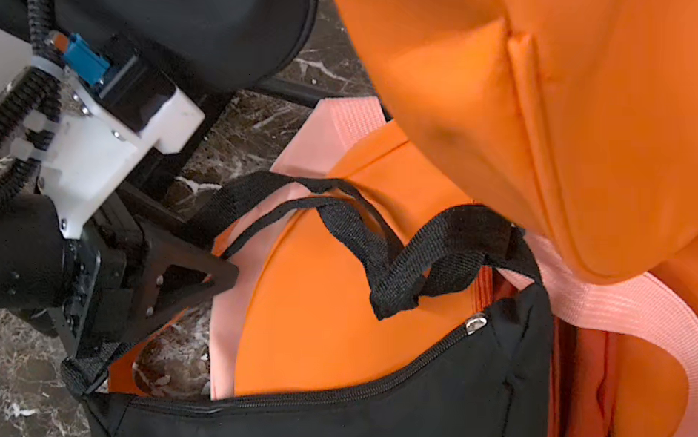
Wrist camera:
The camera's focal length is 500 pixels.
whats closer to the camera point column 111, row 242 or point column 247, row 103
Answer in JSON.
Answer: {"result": "point column 111, row 242"}
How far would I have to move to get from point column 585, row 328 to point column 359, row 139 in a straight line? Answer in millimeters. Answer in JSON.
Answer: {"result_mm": 209}
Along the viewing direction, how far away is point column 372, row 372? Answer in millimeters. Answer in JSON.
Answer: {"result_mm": 281}
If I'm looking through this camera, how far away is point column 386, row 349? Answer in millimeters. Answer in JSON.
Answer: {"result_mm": 287}
